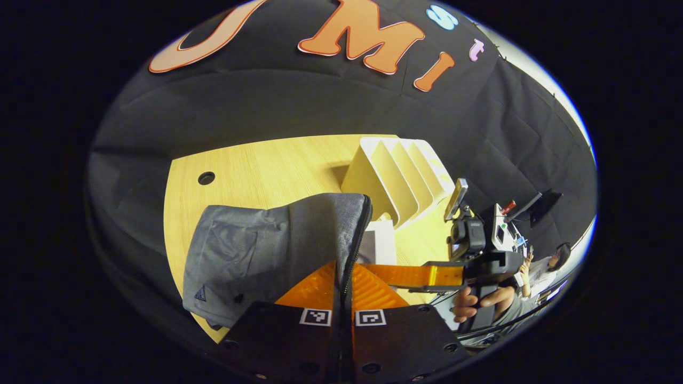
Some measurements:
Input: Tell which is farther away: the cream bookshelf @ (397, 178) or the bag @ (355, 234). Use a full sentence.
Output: Of the cream bookshelf @ (397, 178) and the bag @ (355, 234), the more remote from the camera is the cream bookshelf.
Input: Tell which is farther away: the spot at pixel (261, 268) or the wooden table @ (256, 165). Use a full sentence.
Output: Of the spot at pixel (261, 268) and the wooden table @ (256, 165), the more remote from the camera is the wooden table @ (256, 165).
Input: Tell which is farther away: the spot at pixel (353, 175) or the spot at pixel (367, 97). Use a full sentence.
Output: Of the spot at pixel (353, 175) and the spot at pixel (367, 97), the more remote from the camera is the spot at pixel (367, 97).
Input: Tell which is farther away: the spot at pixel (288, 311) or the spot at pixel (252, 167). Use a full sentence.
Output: Of the spot at pixel (288, 311) and the spot at pixel (252, 167), the more remote from the camera is the spot at pixel (252, 167).
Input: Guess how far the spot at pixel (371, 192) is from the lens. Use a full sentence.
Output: The distance between the lens and the spot at pixel (371, 192) is 40.8cm.
